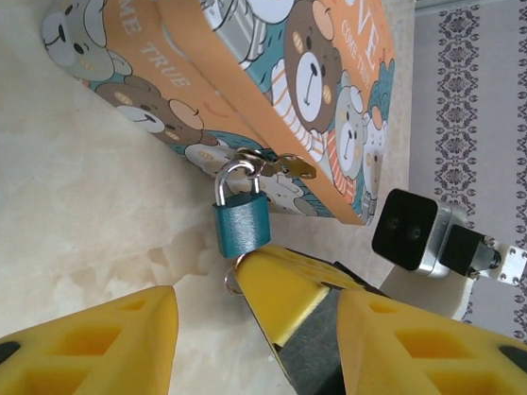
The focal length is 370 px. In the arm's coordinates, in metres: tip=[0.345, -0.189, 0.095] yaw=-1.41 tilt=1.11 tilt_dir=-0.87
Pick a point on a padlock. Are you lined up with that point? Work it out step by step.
Padlock: pixel (240, 213)
Where the gripper would land if it went straight down: (66, 266)
Error right in the picture ≈ 0.052 m
Error up in the picture ≈ 0.018 m
Picture right, in the arm's axes = (cos(yaw), sin(yaw)) = (cos(-1.41), sin(-1.41)) = (0.160, -0.987)
Picture up, in the arm's axes = (-sin(yaw), cos(yaw)) = (0.987, 0.160)
Move = error right × picture right + error up × picture up = 0.052 × (0.160, -0.987) + 0.018 × (0.987, 0.160) = (0.026, -0.048) m
Goal = tip + move = (0.345, -0.189) + (0.026, -0.048) = (0.371, -0.237) m
Distance to move = √(0.026² + (-0.048)²) = 0.055 m
Lined up (within 0.02 m)? 0.055 ≥ 0.02, so no
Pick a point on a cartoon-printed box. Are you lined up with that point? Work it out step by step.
Cartoon-printed box: pixel (228, 45)
Where the gripper would land if it went straight down: (66, 266)
Error right in the picture ≈ -0.003 m
Error up in the picture ≈ 0.066 m
Picture right, in the arm's axes = (cos(yaw), sin(yaw)) = (cos(-1.41), sin(-1.41)) = (0.160, -0.987)
Picture up, in the arm's axes = (-sin(yaw), cos(yaw)) = (0.987, 0.160)
Move = error right × picture right + error up × picture up = -0.003 × (0.160, -0.987) + 0.066 × (0.987, 0.160) = (0.065, 0.014) m
Goal = tip + move = (0.345, -0.189) + (0.065, 0.014) = (0.410, -0.175) m
Distance to move = √(0.065² + 0.014²) = 0.066 m
Lined up (within 0.02 m)? 0.066 ≥ 0.02, so no
